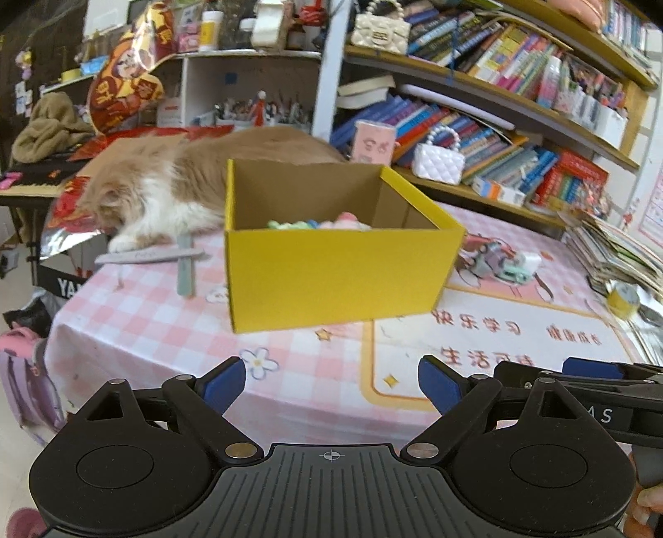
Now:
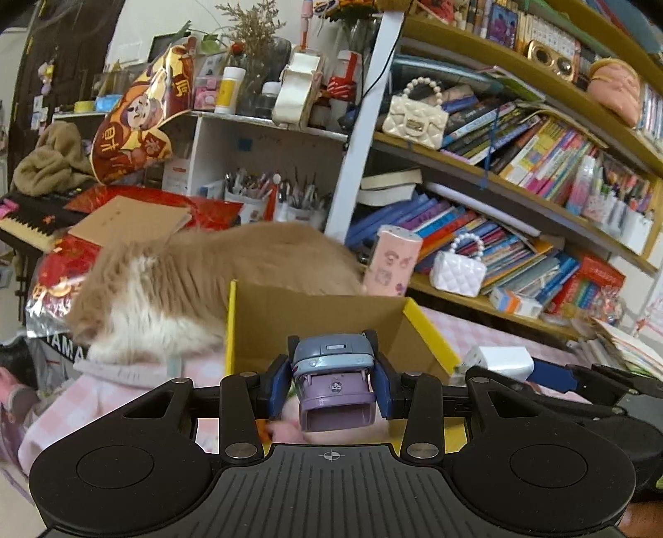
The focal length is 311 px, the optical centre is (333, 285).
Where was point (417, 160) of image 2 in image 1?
[388, 68]
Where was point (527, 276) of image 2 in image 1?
[507, 167]
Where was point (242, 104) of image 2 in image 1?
[223, 41]
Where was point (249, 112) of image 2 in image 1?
[231, 46]
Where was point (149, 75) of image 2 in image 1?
[133, 32]
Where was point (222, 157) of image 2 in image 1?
[210, 91]
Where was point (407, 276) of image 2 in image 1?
[387, 160]
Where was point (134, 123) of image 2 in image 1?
[125, 74]
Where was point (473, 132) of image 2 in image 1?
[437, 39]
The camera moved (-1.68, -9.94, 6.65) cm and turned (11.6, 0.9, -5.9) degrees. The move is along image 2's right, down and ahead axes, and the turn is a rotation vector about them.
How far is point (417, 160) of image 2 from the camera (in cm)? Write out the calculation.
Match in image 1: (388, 68)
Lens distortion: too large to triangulate
Depth by eye: about 66.9 cm
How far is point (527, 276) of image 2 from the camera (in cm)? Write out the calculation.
Match in image 1: (507, 167)
Lens distortion: too large to triangulate
Depth by eye: about 67.8 cm
